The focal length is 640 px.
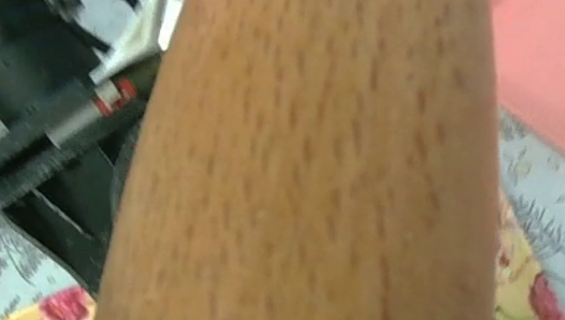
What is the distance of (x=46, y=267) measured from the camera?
1.306 ft

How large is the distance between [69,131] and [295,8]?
0.257 meters

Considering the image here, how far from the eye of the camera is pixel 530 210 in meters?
0.280

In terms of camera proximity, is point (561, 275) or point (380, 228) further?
point (561, 275)

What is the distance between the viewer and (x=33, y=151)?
0.299m

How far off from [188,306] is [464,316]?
0.071 ft

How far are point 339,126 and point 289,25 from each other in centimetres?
1.0

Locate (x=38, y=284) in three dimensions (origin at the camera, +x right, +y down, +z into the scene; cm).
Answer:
(-14.9, 7.6, 39.3)

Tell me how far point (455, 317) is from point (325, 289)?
0.037 feet

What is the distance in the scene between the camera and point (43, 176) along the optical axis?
0.305 metres

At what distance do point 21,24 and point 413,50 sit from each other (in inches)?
10.92

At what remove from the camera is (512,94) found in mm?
315

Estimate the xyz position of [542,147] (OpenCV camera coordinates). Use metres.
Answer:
(0.123, -0.006, 0.295)

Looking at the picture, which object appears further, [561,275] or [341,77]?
[561,275]

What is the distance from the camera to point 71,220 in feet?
1.071

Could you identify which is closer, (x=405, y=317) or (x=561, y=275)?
(x=405, y=317)

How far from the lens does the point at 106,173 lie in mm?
315

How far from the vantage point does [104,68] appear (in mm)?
284

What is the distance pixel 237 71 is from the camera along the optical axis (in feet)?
0.172

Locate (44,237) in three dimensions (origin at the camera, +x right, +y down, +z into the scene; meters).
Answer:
(-0.121, 0.040, 0.327)
